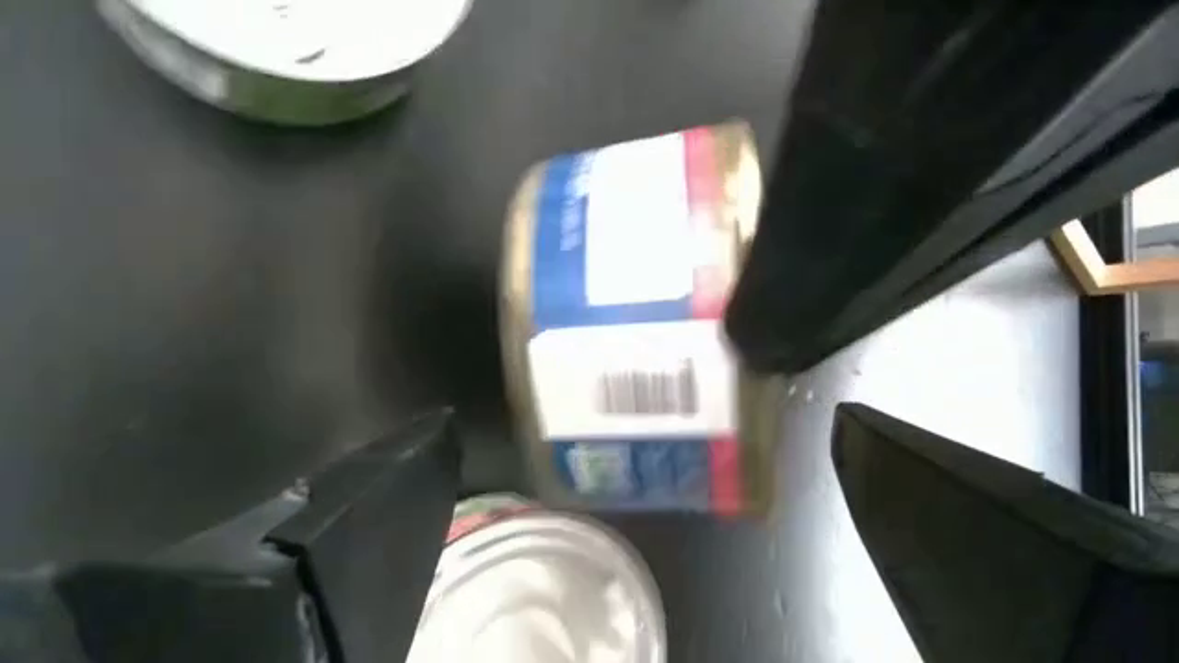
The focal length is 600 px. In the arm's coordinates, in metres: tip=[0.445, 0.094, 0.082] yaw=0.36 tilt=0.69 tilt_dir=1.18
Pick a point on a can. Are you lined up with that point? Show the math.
Can: at (645, 411)
Going straight down, the gripper lands at: (643, 431)
Gap right in the picture ≈ -0.005 m
Gap up in the picture ≈ 0.003 m
Picture right, in the arm's axes = (cos(yaw), sin(yaw)) = (cos(0.36), sin(0.36)) = (0.936, 0.352)
Picture up, in the arm's axes = (-sin(yaw), cos(yaw)) = (-0.352, 0.936)
Move = gap right × picture right + gap up × picture up = -0.005 × (0.936, 0.352) + 0.003 × (-0.352, 0.936) = (-0.006, 0.001) m
Goal = tip + move = (0.445, 0.094) + (-0.006, 0.001) = (0.439, 0.095) m
Distance to move = √((-0.006)² + 0.001²) = 0.006 m
Lined up (within 0.02 m)? 0.006 < 0.02, so yes
